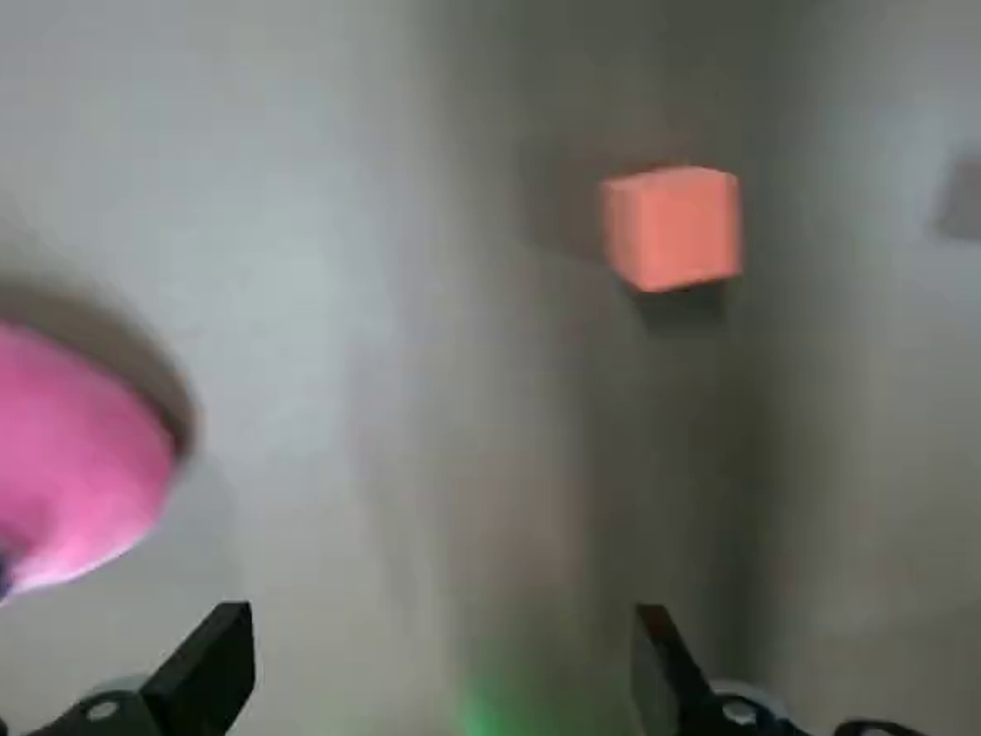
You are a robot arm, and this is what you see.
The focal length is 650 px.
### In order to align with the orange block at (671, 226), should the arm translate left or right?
right

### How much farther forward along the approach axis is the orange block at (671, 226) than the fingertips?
250 mm

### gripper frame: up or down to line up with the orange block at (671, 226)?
up

